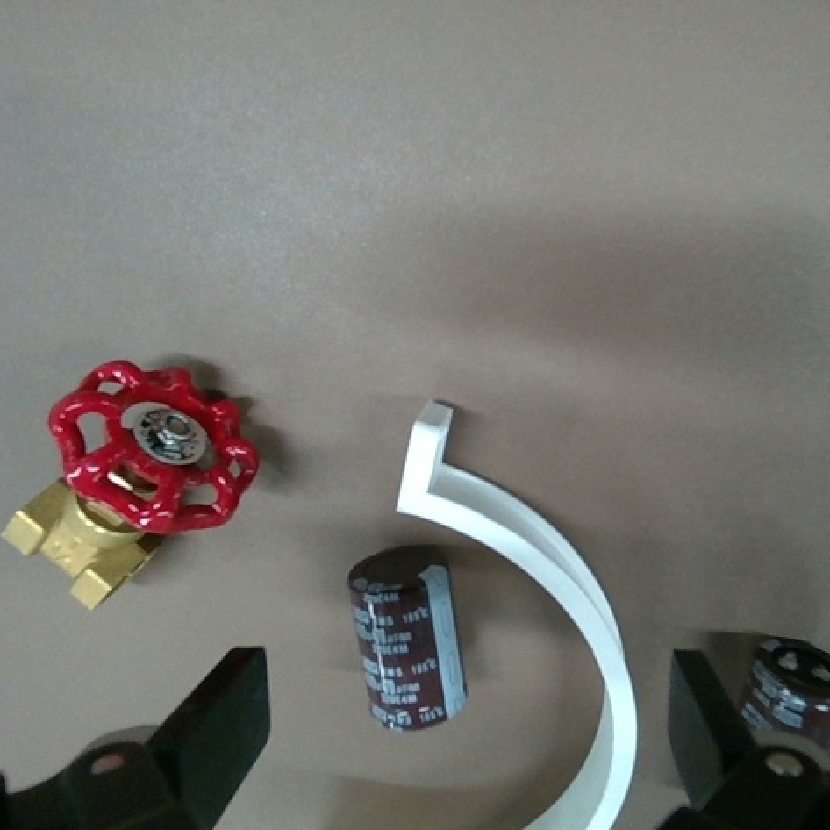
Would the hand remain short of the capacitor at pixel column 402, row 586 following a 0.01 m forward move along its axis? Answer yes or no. yes
